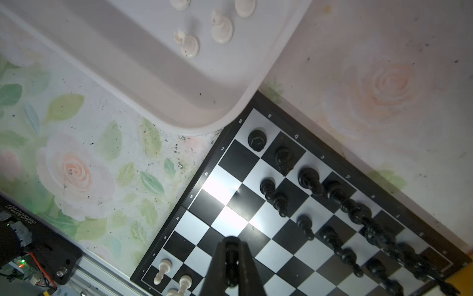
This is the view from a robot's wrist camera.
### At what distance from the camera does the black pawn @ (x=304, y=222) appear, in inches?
Somewhere near 6.7 inches.

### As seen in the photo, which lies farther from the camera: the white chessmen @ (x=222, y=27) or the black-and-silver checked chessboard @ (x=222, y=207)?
Looks like the black-and-silver checked chessboard.

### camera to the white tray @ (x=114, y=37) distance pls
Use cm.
About 16.9 centimeters.

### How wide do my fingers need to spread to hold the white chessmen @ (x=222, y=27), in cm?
1.9 centimeters, roughly.

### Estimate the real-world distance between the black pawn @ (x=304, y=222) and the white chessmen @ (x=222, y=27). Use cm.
Approximately 19.3 centimeters.

